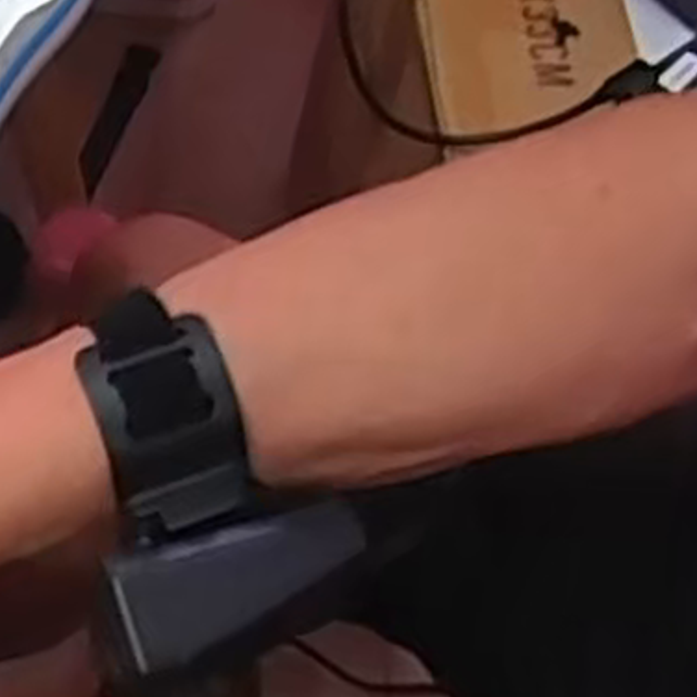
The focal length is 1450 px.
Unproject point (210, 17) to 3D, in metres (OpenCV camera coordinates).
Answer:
(-0.123, -0.298, 1.280)

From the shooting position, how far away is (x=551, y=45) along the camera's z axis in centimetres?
73.2

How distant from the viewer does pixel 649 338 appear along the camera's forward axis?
1.285 feet

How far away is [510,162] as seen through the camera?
39.2 centimetres

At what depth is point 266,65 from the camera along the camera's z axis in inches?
50.79

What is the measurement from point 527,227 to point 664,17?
0.412 metres

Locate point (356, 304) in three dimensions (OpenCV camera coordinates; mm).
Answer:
(2, -11, 376)

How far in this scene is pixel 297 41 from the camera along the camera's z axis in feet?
4.348

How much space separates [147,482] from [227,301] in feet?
0.167

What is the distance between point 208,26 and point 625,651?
842 millimetres

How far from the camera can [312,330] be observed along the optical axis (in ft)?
1.232

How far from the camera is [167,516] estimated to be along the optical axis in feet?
1.210

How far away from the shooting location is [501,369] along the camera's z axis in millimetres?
384

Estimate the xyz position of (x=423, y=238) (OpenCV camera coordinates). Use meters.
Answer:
(0.019, -0.029, 0.377)

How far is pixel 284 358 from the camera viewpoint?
14.80 inches

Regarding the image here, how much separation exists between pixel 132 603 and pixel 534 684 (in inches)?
11.17
